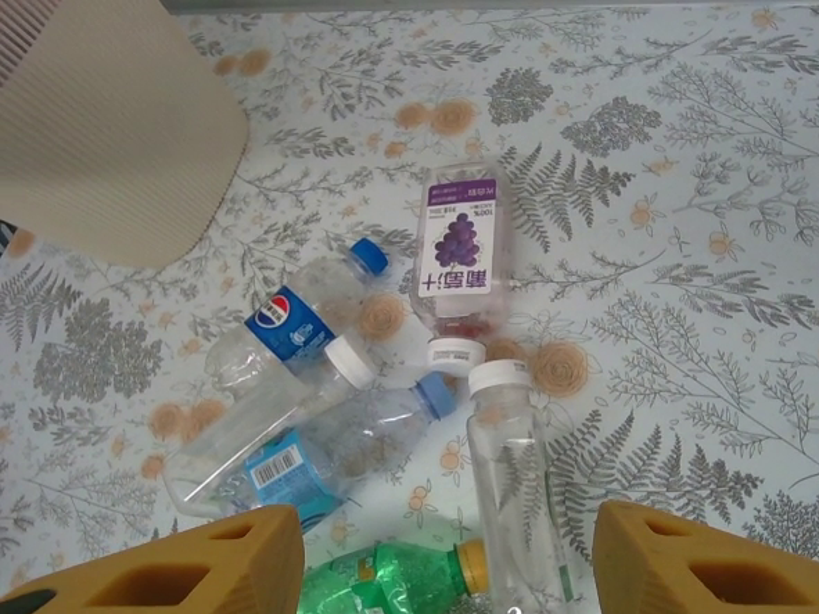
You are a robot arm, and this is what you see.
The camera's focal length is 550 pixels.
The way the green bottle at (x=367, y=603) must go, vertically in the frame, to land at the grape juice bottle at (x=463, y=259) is up.
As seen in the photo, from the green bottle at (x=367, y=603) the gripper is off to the right.
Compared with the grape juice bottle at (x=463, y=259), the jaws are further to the left in the image.
